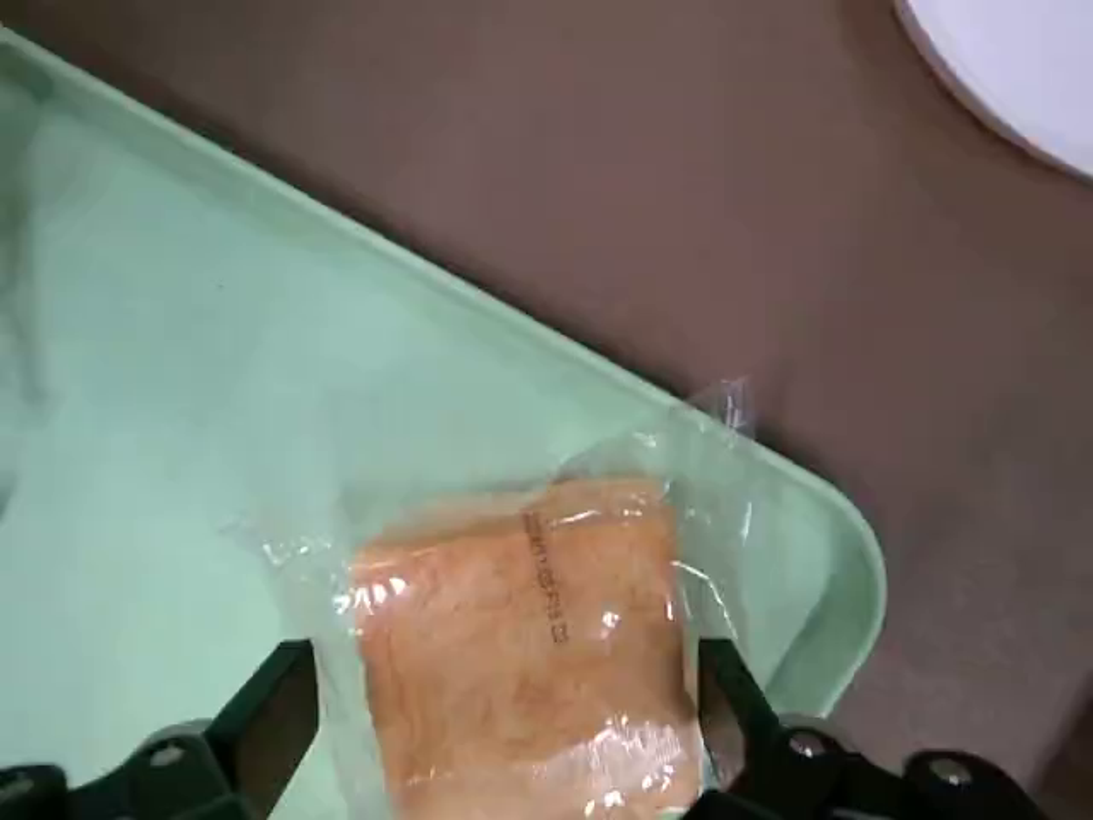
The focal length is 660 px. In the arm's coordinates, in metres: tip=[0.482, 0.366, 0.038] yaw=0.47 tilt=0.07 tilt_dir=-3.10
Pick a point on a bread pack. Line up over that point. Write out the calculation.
Bread pack: pixel (530, 639)
Where the gripper would land: (512, 644)
Offset right in the image ≈ 0.005 m
Offset up in the image ≈ 0.005 m
Image right, in the arm's axes = (cos(yaw), sin(yaw)) = (cos(0.47), sin(0.47)) = (0.892, 0.453)
Image up, in the arm's axes = (-sin(yaw), cos(yaw)) = (-0.453, 0.892)
Move = offset right × image right + offset up × image up = 0.005 × (0.892, 0.453) + 0.005 × (-0.453, 0.892) = (0.002, 0.007) m
Goal = tip + move = (0.482, 0.366) + (0.002, 0.007) = (0.484, 0.373) m
Distance to move = √(0.002² + 0.007²) = 0.007 m
Lined up to begin with (within 0.02 m)? 0.007 < 0.02, so yes
